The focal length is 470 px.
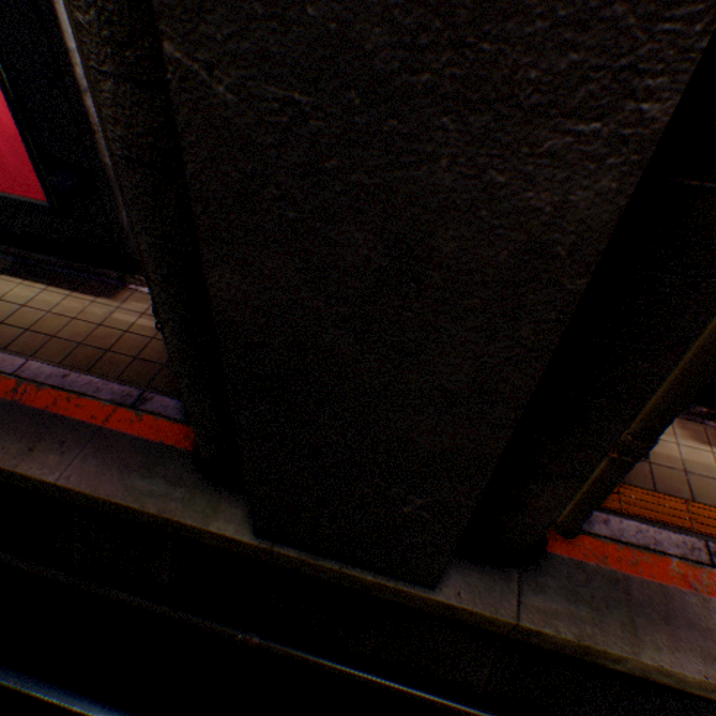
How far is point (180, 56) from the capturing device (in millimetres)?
1440

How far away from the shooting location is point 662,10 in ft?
3.50

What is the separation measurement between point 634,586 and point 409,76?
4.29 metres

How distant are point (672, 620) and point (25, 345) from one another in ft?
22.0

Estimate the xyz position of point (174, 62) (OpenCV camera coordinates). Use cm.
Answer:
(-58, -95, 146)

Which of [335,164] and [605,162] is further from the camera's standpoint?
[335,164]

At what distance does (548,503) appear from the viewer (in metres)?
3.30

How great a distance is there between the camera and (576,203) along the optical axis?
143 cm

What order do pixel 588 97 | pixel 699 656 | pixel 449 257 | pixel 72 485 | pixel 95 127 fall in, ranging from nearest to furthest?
pixel 588 97 → pixel 449 257 → pixel 699 656 → pixel 72 485 → pixel 95 127

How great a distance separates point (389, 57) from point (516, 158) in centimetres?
47

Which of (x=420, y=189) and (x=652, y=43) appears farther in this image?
(x=420, y=189)

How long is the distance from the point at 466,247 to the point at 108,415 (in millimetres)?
4294

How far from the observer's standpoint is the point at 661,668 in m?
3.55

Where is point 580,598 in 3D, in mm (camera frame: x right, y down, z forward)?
(1784, 1908, 3805)

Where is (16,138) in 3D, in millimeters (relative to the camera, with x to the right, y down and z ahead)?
(-3187, -2069, 4335)

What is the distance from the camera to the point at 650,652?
141 inches

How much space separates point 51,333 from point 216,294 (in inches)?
171

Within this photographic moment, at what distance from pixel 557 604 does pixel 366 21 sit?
412 centimetres

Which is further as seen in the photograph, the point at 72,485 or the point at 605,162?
the point at 72,485

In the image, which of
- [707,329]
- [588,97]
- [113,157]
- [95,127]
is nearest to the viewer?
[588,97]

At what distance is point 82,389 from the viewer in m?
4.89

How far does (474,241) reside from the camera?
5.30 ft

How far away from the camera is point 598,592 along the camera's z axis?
3.84 metres
